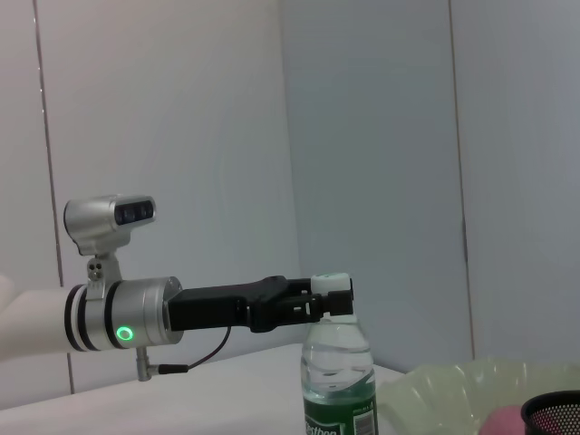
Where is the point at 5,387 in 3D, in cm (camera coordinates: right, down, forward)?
(-38.3, 22.2, 73.1)

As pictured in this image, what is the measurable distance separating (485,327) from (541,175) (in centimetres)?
18.7

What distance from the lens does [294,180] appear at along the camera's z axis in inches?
37.91

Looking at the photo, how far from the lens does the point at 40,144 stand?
756mm

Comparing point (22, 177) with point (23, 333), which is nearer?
point (23, 333)

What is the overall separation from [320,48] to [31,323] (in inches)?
23.31

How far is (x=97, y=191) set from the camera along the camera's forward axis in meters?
0.799

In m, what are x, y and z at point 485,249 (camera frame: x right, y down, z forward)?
(0.212, 0.034, 0.619)

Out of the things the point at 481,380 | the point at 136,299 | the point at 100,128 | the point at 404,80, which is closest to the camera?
the point at 136,299

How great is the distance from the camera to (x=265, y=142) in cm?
94.4

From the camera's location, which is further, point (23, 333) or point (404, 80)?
point (404, 80)

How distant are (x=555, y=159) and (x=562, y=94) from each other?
62 mm

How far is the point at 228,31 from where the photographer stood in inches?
35.79

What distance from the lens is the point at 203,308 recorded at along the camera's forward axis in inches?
17.57

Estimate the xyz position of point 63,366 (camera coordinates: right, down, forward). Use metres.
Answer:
(-0.322, 0.205, 0.770)

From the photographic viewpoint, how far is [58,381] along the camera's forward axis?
766 millimetres

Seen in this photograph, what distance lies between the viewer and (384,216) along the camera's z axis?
0.763 metres

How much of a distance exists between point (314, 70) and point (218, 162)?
0.214 meters

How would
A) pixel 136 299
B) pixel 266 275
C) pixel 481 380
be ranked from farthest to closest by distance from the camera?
pixel 266 275, pixel 481 380, pixel 136 299

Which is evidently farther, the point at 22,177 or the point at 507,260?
the point at 22,177

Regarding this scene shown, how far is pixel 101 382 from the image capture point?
2.616 feet

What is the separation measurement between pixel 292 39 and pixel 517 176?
499mm

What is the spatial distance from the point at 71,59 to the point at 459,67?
0.528m
